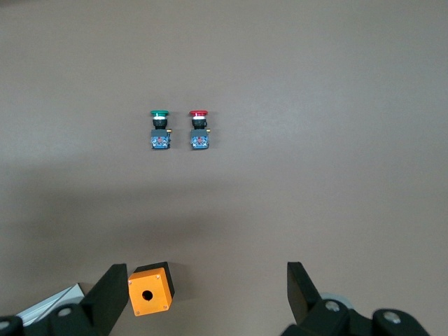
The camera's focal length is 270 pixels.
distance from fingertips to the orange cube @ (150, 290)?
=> Around 17.5 in.
